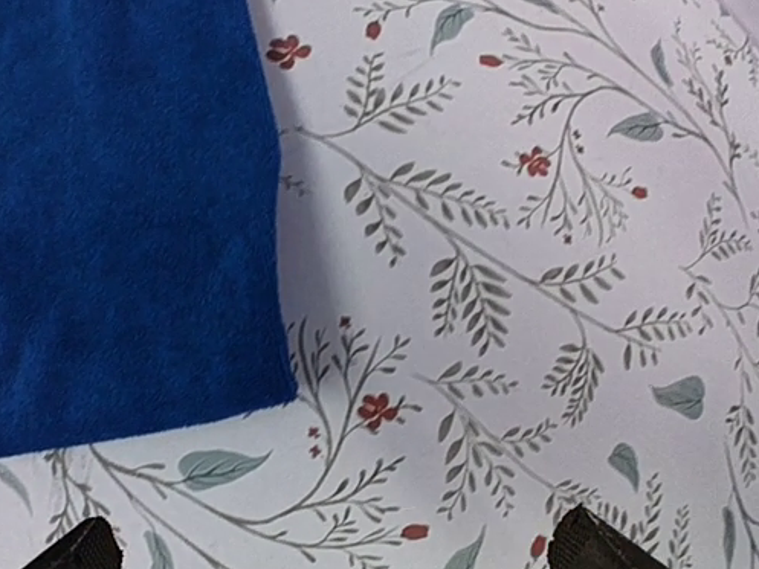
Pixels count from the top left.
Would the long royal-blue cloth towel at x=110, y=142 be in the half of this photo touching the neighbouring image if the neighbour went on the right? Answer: no
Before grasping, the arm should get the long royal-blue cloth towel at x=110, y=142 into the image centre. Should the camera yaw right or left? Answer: left
